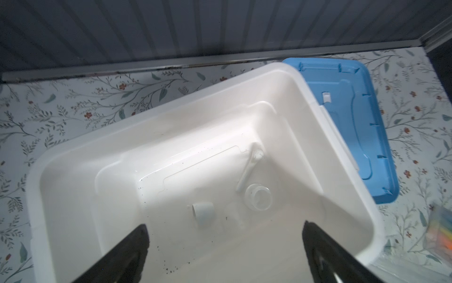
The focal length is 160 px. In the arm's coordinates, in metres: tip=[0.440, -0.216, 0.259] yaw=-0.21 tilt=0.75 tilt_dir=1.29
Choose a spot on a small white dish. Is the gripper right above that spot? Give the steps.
Small white dish: at (204, 213)
Spot straight below the gripper: (216, 203)
Offset right in the image ~ -0.024 m
Offset up in the image ~ -0.015 m
Image right, in the arm's axes = (cos(yaw), sin(yaw)) = (cos(-0.21), sin(-0.21)) = (0.978, -0.208)
Image up, in the arm's axes = (-sin(yaw), cos(yaw)) = (0.208, 0.978)
Move = offset right * image right + offset up * image up = -0.024 * (0.978, -0.208) + (-0.015) * (0.208, 0.978) = (-0.027, -0.010) m
New position = tip + move = (0.440, -0.216) + (-0.027, -0.010) = (0.413, -0.226) m
Length of the move = sqrt((-0.027)**2 + (-0.010)**2) = 0.029 m
Lined up (within 0.02 m)? 0.029 >= 0.02, so no
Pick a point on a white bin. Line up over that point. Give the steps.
White bin: at (172, 104)
Spot straight below the gripper: (216, 203)
Offset right in the image ~ -0.057 m
Offset up in the image ~ 0.115 m
Image right, in the arm's axes = (cos(yaw), sin(yaw)) = (cos(-0.21), sin(-0.21)) = (0.978, -0.208)
Image up, in the arm's axes = (-sin(yaw), cos(yaw)) = (0.208, 0.978)
Move = offset right * image right + offset up * image up = -0.057 * (0.978, -0.208) + 0.115 * (0.208, 0.978) = (-0.032, 0.124) m
New position = tip + move = (0.440, -0.216) + (-0.032, 0.124) = (0.408, -0.092) m
Length of the move = sqrt((-0.032)**2 + 0.124**2) = 0.128 m
Lined up before moving (within 0.02 m)? 0.128 >= 0.02, so no
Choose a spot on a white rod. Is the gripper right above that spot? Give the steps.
White rod: at (248, 169)
Spot straight below the gripper: (216, 203)
Offset right in the image ~ 0.067 m
Offset up in the image ~ 0.065 m
Image right, in the arm's axes = (cos(yaw), sin(yaw)) = (cos(-0.21), sin(-0.21)) = (0.978, -0.208)
Image up, in the arm's axes = (-sin(yaw), cos(yaw)) = (0.208, 0.978)
Move = offset right * image right + offset up * image up = 0.067 * (0.978, -0.208) + 0.065 * (0.208, 0.978) = (0.079, 0.050) m
New position = tip + move = (0.440, -0.216) + (0.079, 0.050) = (0.519, -0.166) m
Length of the move = sqrt(0.079**2 + 0.050**2) = 0.093 m
Lined up (within 0.02 m)? 0.093 >= 0.02, so no
